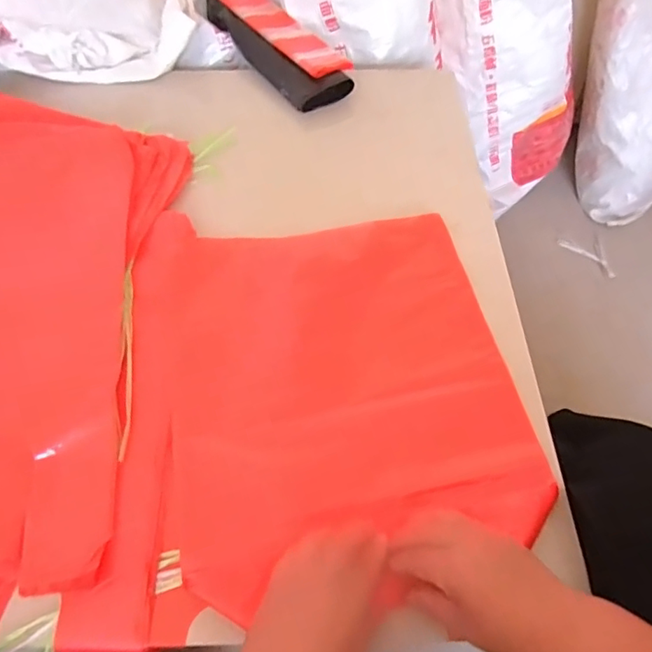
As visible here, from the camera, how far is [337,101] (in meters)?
0.744

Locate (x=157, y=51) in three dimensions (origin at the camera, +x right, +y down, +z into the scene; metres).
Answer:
(-0.261, -0.425, 0.759)

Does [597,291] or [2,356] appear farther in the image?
[597,291]

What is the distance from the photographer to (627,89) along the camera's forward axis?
96.9cm

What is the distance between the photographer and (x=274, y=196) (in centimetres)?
67.8

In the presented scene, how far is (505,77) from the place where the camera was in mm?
930

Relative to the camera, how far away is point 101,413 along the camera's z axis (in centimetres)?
49.7

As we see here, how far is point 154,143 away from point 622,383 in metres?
1.053

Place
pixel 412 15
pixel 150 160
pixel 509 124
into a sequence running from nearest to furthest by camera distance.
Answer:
pixel 150 160
pixel 412 15
pixel 509 124

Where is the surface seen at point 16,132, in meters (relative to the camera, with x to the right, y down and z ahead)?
(-0.424, -0.266, 0.670)

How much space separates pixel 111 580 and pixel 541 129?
1.083 metres

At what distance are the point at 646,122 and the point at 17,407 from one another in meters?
1.195

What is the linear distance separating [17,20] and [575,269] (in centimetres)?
114.9

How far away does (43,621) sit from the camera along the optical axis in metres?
0.420

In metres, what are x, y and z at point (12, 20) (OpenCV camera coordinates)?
(-0.424, -0.413, 0.659)

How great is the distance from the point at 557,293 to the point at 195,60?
91.8 centimetres

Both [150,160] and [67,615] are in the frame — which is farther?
[150,160]

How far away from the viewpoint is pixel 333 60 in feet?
2.441

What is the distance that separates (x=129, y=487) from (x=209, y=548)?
0.095m

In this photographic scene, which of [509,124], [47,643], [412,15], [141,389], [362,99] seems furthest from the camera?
[509,124]

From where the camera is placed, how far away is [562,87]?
38.38 inches

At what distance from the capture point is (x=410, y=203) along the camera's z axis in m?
0.652

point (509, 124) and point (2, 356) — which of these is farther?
point (509, 124)
